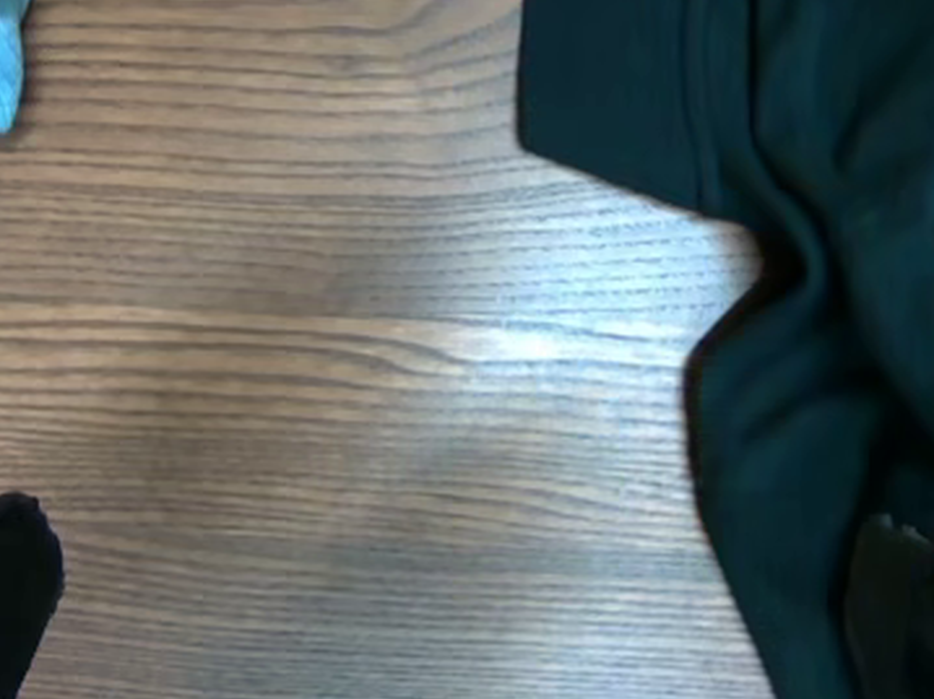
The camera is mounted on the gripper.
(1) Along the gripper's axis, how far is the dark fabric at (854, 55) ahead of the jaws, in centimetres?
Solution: 21.4 cm
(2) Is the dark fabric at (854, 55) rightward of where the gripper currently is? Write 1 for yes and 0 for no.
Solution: 1
